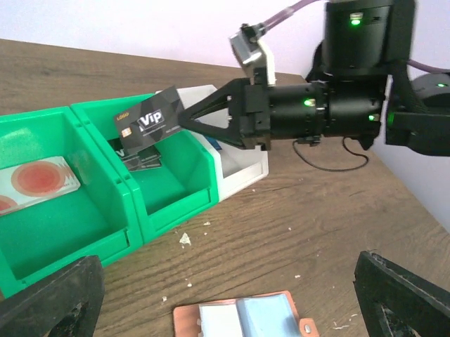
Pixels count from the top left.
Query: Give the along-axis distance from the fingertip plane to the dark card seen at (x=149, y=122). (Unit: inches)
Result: 9.4 inches.
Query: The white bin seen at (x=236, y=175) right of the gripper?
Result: Yes.
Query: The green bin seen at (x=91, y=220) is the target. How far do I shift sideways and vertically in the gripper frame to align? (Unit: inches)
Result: 6.4 inches to the left; 4.6 inches down.
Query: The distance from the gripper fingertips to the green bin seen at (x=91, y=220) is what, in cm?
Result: 28.1 centimeters.
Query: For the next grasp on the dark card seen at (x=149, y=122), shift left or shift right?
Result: Left.
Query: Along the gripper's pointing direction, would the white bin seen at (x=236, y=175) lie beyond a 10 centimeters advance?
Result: Yes.
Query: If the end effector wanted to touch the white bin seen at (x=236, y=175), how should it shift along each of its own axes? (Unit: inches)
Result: 0.5 inches to the right; 4.2 inches down; 11.6 inches forward.
